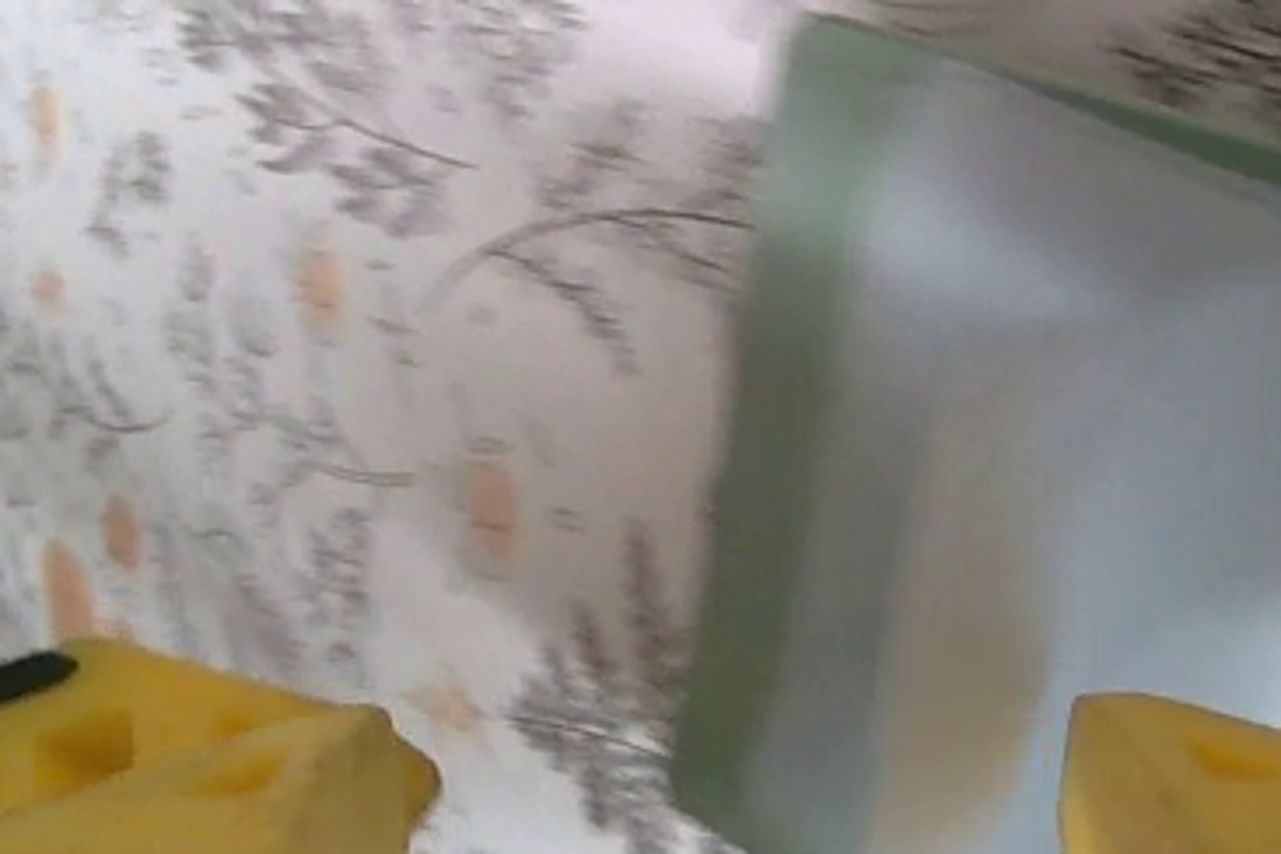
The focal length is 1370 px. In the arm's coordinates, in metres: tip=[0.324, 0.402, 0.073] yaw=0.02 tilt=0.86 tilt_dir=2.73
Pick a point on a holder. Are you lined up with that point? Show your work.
Holder: at (1233, 491)
Going straight down, the gripper lands at: (1164, 550)
Gap right in the image ≈ 0.007 m
Gap up in the image ≈ 0.008 m
Image right, in the arm's axes = (cos(yaw), sin(yaw)) = (cos(0.02), sin(0.02)) = (1.000, 0.020)
Image up, in the arm's axes = (-sin(yaw), cos(yaw)) = (-0.020, 1.000)
Move = gap right × image right + gap up × image up = 0.007 × (1.000, 0.020) + 0.008 × (-0.020, 1.000) = (0.007, 0.008) m
Goal = tip + move = (0.324, 0.402) + (0.007, 0.008) = (0.331, 0.410) m
Length of the move = √(0.007² + 0.008²) = 0.011 m
Lined up (within 0.02 m)? 0.011 < 0.02, so yes
